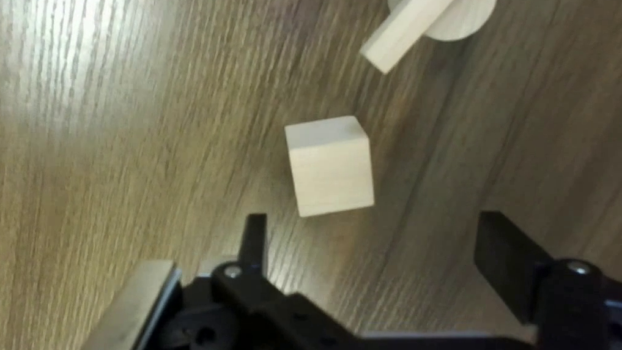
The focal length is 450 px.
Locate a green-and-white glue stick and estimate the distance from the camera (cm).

This photo doesn't show any green-and-white glue stick.

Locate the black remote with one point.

I'd need a view that shows the black remote, and this one doesn't.

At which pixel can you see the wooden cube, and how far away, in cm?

x=333, y=172, 16.9 centimetres

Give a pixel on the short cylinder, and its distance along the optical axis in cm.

x=465, y=14, 14.5 centimetres

